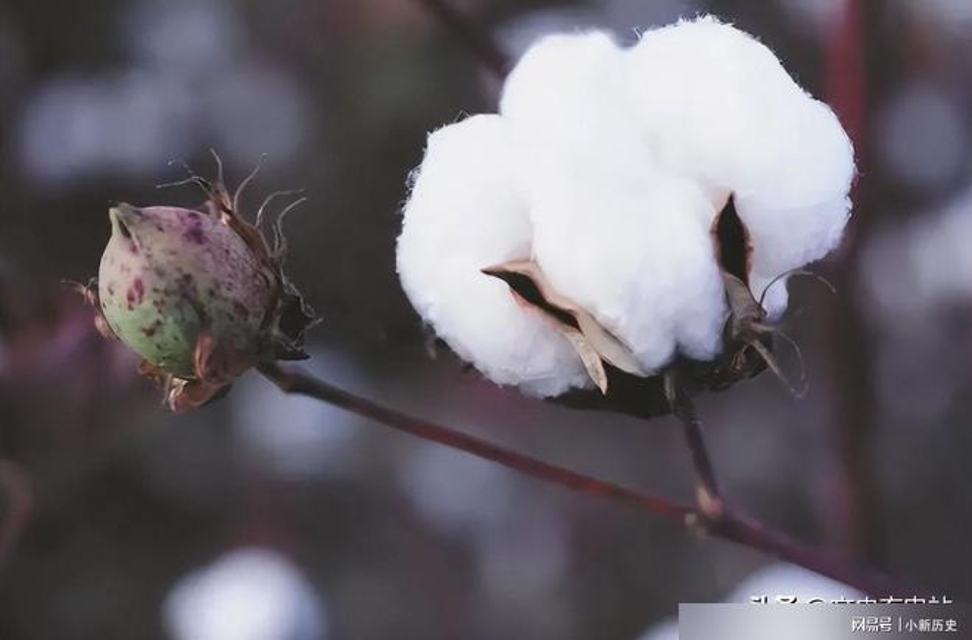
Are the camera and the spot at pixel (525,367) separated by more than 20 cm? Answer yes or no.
Yes.
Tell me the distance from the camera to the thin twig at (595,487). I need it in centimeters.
33.7 cm.
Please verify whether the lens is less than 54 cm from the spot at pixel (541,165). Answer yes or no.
Yes.
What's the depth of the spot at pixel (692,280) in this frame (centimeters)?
28.8 cm.
